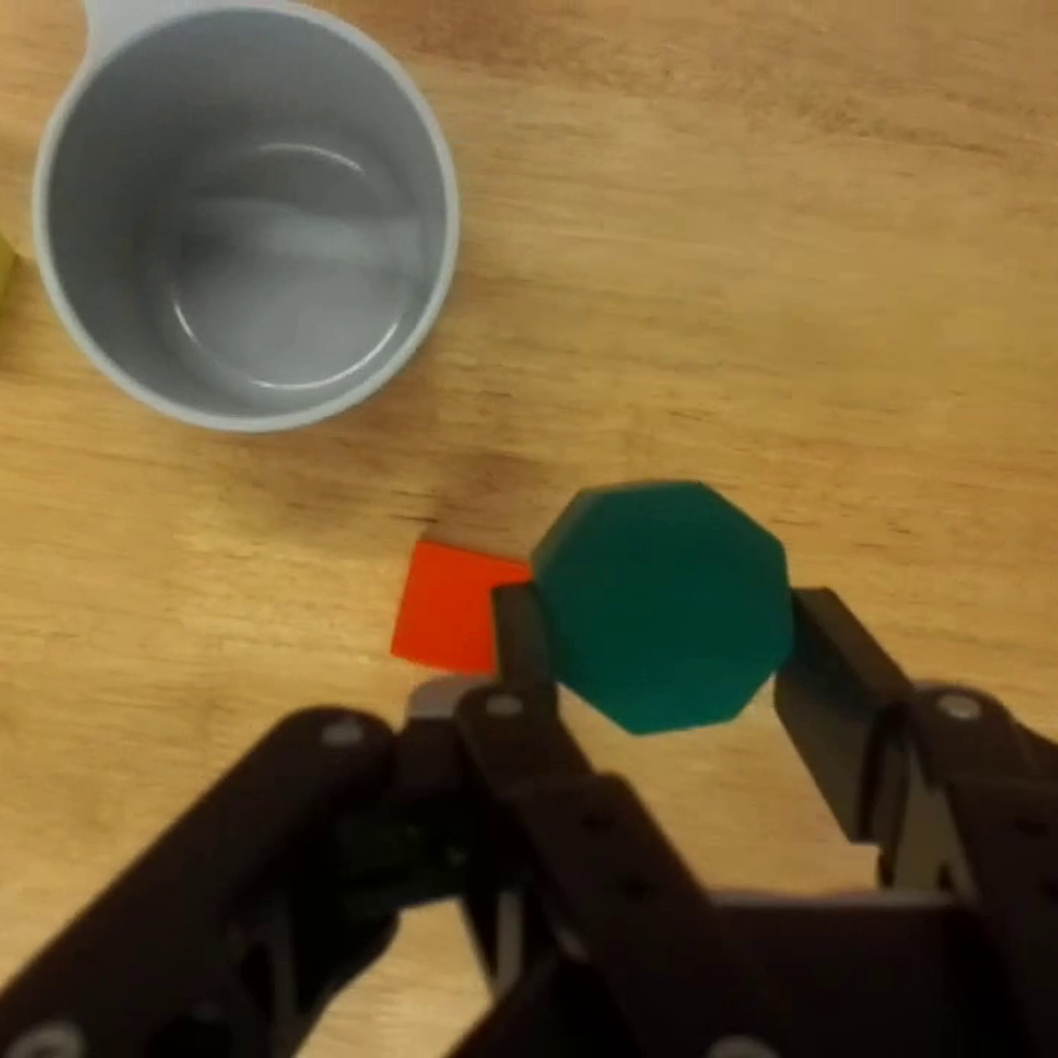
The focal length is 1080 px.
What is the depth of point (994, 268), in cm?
27.7
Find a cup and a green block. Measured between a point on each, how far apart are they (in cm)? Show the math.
Cup: at (244, 188), depth ≈ 27.0 cm
Green block: at (661, 570), depth ≈ 16.2 cm
Gap across the image ≈ 12.5 cm
Depth gap = 27.0 − 16.2 = 10.8 cm
Distance = √(gap across the image² + depth gap²) = √(12.5² + 10.8²) = 16.5 cm
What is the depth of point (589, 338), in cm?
27.7
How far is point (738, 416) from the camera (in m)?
0.278
